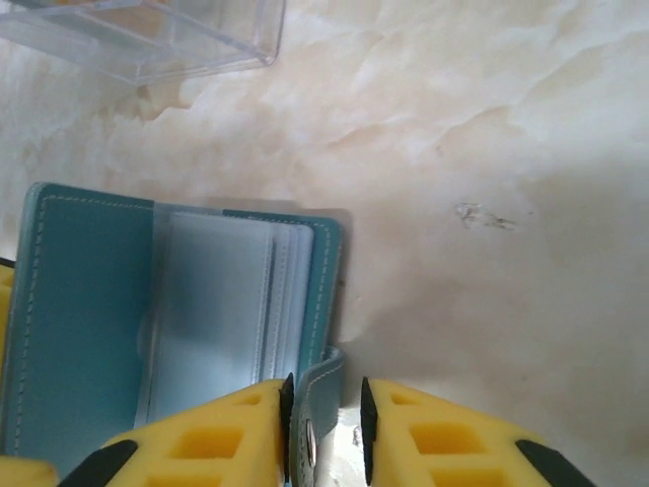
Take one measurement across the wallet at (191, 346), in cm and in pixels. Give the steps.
True size ~ 9.9 cm
Endpoints: (8, 323), (342, 365)
Size in pixels = sqrt((342 - 8)**2 + (365 - 323)**2) = 337 px
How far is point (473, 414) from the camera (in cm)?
7.1
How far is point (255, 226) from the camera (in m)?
0.13
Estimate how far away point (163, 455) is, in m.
0.06
